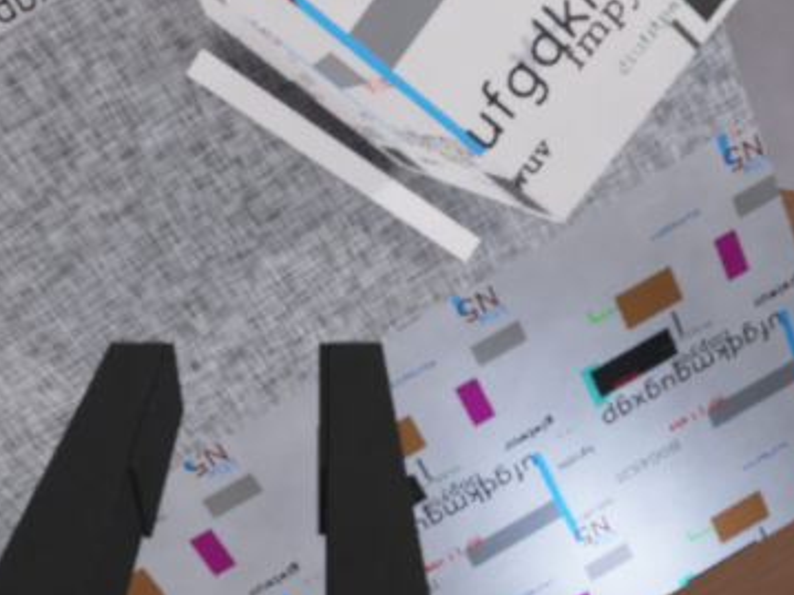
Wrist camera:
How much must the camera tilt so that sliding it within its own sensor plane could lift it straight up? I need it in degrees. 69 degrees.
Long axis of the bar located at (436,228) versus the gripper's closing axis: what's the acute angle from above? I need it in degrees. 33 degrees.
